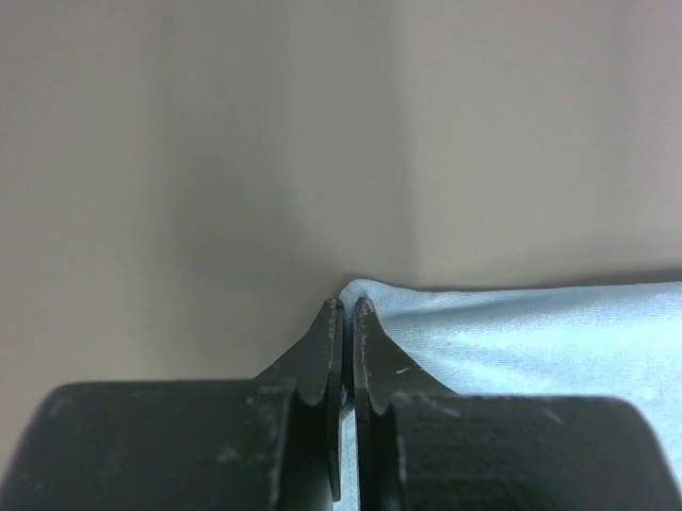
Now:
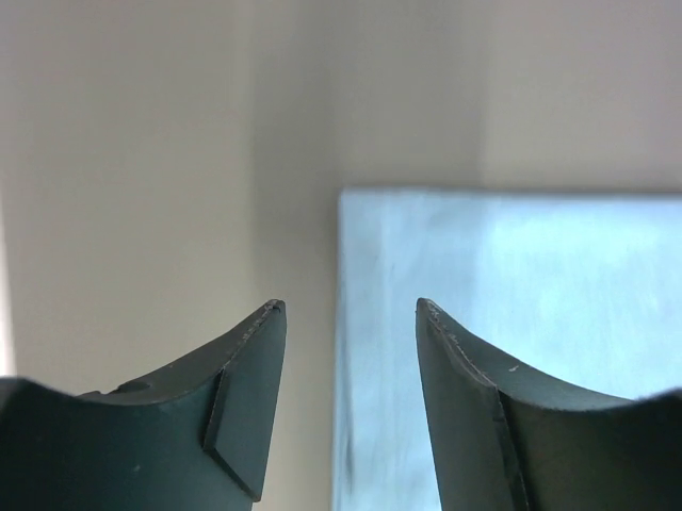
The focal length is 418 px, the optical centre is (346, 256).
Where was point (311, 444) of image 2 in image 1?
out of view
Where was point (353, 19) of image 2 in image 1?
[269, 45]
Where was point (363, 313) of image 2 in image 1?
hidden
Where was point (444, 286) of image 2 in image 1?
hidden
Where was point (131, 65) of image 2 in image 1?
out of view
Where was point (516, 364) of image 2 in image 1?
on the gripper
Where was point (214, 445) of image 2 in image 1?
on the gripper
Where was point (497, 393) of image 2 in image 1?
on the gripper
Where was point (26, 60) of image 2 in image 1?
out of view
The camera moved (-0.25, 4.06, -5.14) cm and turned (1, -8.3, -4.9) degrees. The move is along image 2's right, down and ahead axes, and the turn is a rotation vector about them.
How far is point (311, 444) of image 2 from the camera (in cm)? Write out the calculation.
Match in image 1: out of view, so can't triangulate
Depth ≈ 22.2 cm
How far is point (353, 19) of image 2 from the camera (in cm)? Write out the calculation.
Match in image 1: (269, 45)
Lens distortion: small
With the camera's turn undone = (269, 45) rotated by (-1, 8.3, 4.9) degrees = (348, 54)
Shift in y = 54 - 19 = 35 px
Pixels from centre = 54 - 256 = -202 px
Depth = (focal length * move down - pixels from centre * move ahead) / shift = (418 * 4.06 - (-202) * (-5.14)) / 35 = (1697.08 - 1038.28) / 35 = 658.8 / 35 = 18.8 cm
